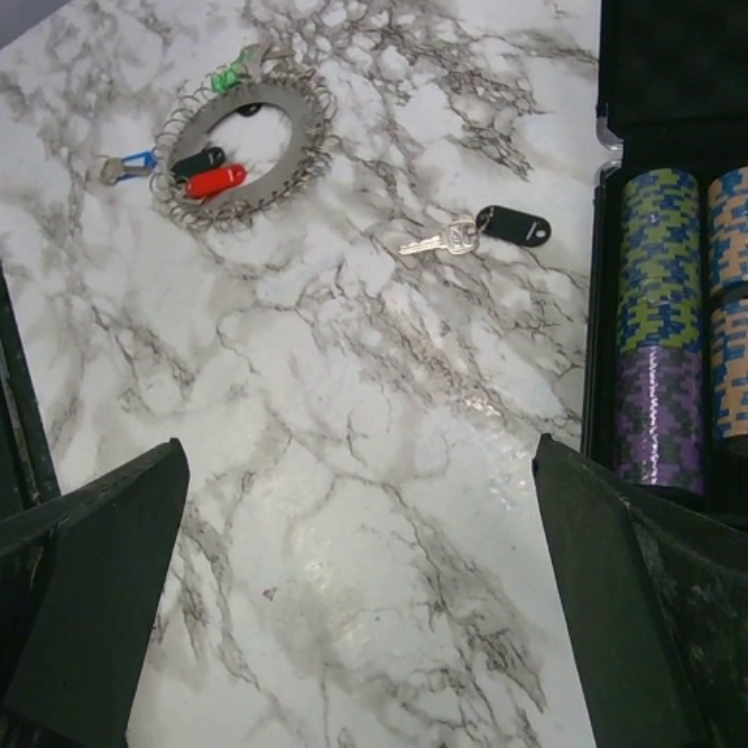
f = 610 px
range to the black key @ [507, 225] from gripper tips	27.6 centimetres
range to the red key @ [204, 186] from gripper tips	38.9 centimetres
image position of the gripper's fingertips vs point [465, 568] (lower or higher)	higher
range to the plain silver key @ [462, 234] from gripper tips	27.7 centimetres
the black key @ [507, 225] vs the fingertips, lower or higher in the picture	higher
